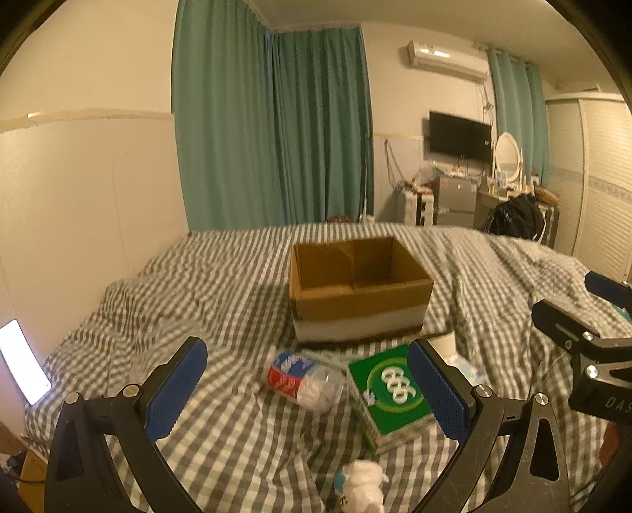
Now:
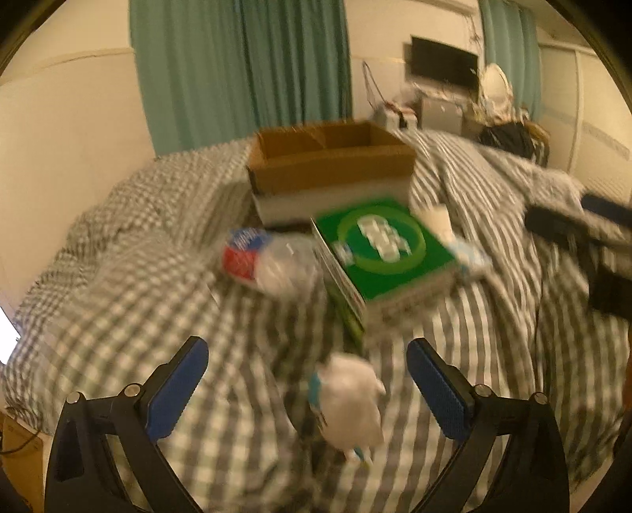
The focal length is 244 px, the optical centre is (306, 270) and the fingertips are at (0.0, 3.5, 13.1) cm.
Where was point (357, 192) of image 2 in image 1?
[381, 321]
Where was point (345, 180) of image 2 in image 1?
[371, 311]
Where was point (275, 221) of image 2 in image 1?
[310, 339]
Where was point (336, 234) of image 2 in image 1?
[366, 385]
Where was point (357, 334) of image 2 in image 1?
[372, 444]
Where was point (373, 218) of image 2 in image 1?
[393, 369]
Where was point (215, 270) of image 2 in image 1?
[259, 381]
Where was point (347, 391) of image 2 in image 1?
[362, 483]
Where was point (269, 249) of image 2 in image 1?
[309, 376]
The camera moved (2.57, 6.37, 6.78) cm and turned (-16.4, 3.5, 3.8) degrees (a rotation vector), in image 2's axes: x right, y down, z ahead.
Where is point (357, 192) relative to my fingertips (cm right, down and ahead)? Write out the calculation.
In image 1: (381, 321)
Lens distortion: too large to triangulate
Estimated depth ≈ 29.6 cm
Right of the camera ≈ 6.4 cm
Down from the camera ≈ -9.9 cm
From the fingertips = (right, down, depth) - fingertips = (6.4, -9.9, 29.6) - (0.0, 3.5, 13.1) = (6.4, -13.4, 16.5) cm
Between the fingers? no
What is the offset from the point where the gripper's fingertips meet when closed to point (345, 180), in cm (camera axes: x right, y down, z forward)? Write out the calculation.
In image 1: (371, 311)
Lens distortion: too large to triangulate
Estimated depth ≈ 28.0 cm
Right of the camera ≈ 4.6 cm
Down from the camera ≈ -11.0 cm
From the fingertips = (right, down, depth) - fingertips = (4.6, -11.0, 28.0) - (0.0, 3.5, 13.1) = (4.6, -14.5, 14.9) cm
Between the fingers? no
